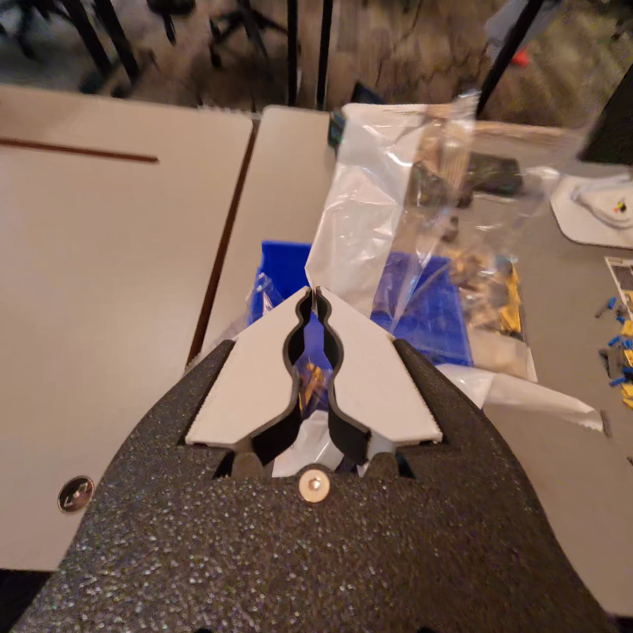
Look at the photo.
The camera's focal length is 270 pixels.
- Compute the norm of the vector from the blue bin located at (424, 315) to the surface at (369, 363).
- 222 mm
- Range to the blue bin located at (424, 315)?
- 285 mm
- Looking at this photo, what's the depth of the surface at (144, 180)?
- 472 mm
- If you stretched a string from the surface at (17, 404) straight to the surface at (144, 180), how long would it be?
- 383 mm
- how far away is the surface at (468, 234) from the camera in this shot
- 451 mm
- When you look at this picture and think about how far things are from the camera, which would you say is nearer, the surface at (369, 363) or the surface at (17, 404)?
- the surface at (369, 363)
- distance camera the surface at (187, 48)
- 1900 mm
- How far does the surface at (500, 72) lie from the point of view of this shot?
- 1560 mm
